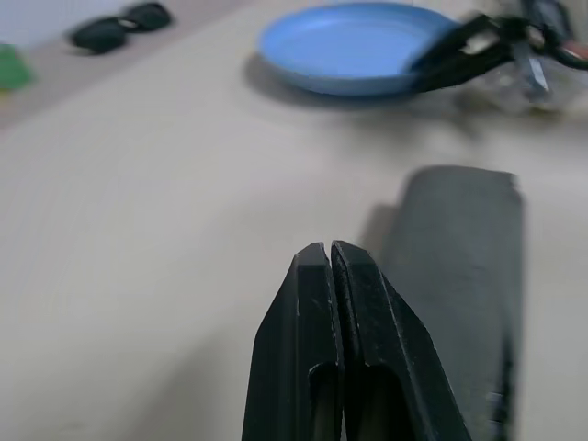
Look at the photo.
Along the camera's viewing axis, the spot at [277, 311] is 2.8 inches out.
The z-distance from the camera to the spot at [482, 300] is 5.2 inches.
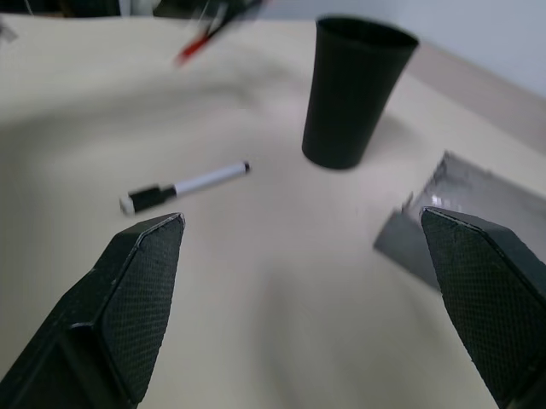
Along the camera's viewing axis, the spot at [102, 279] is 2.4 inches out.
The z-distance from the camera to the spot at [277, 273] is 8.6 inches.
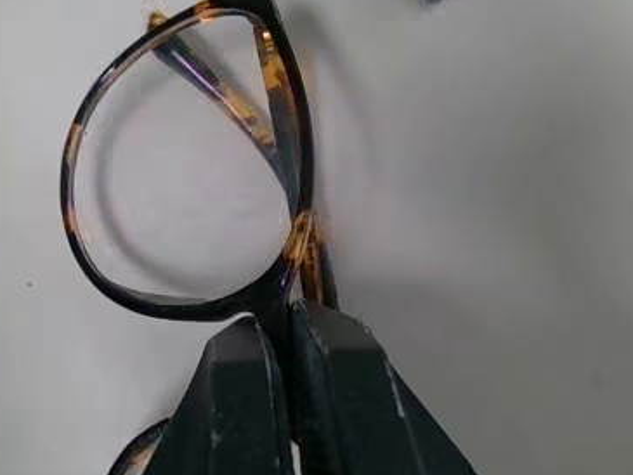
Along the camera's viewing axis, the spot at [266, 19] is 4.8 inches out.
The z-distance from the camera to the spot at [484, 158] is 5.1 inches.
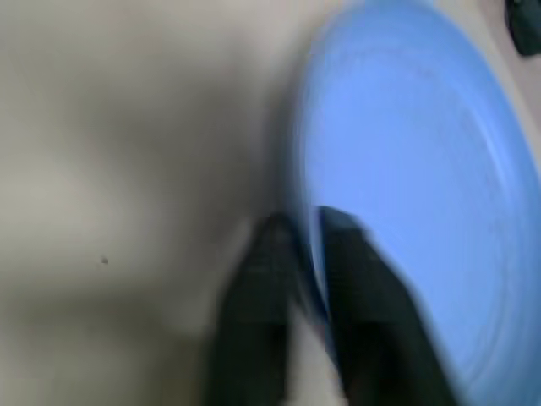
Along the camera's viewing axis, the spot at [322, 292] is 3.3 inches out.
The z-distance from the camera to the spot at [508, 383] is 6.1 inches.
